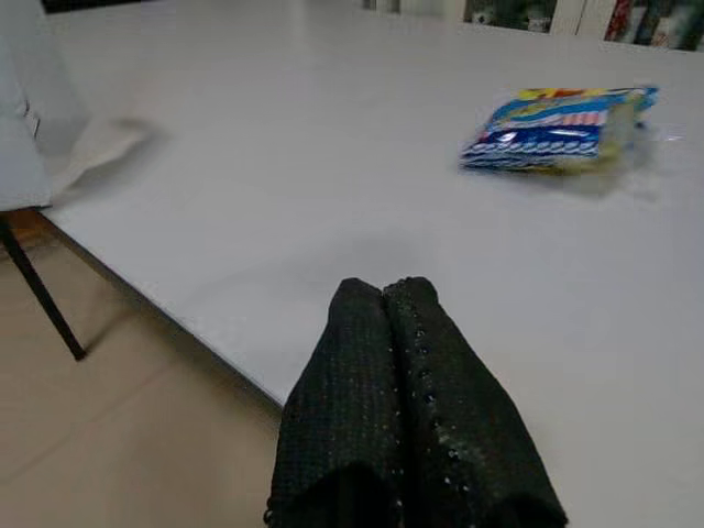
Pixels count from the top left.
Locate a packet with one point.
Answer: 561,127
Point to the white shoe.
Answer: Not in frame.
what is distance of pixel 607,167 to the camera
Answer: Around 30.2 cm.
